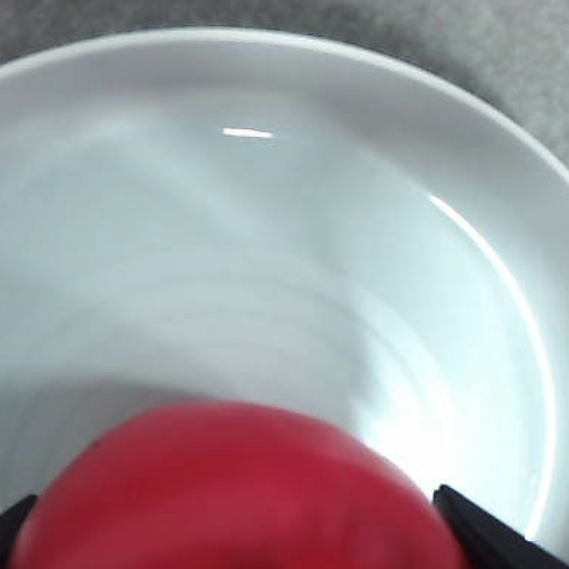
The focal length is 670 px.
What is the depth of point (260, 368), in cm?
13.3
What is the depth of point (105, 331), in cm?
12.6
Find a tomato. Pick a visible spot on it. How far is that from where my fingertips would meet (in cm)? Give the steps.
Where the fingertips would meet: pixel (247, 509), depth ≈ 12.3 cm
Tomato: pixel (193, 521), depth ≈ 8.2 cm
Ahead = object depth - fingertip depth = 8.2 - 12.3 = -4.1 cm
Right of the fingertips ≈ -0.7 cm
Down from the fingertips ≈ -0.9 cm
Distance = sqrt(ahead^2 + right^2 + down^2) = sqrt((-4.1)^2 + (-0.7)^2 + (-0.9)^2) = 4.3 cm
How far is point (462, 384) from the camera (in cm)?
14.0
